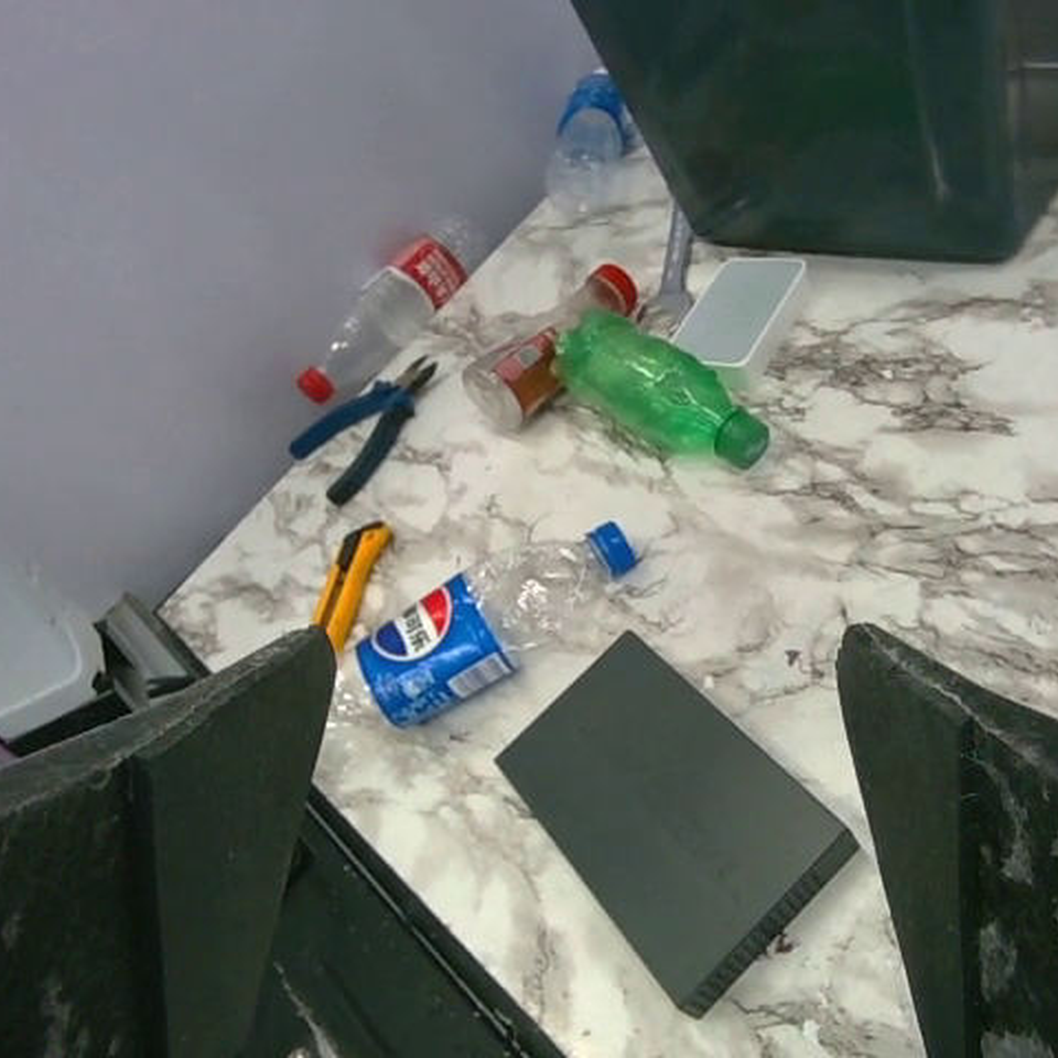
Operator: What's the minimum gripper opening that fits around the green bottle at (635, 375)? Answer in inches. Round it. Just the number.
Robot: 2
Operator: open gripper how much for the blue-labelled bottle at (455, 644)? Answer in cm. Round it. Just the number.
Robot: 6
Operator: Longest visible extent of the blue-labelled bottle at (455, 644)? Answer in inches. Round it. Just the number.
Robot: 7
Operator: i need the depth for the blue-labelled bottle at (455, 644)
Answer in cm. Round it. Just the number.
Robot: 49
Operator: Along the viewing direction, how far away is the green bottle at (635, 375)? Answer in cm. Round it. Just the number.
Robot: 54
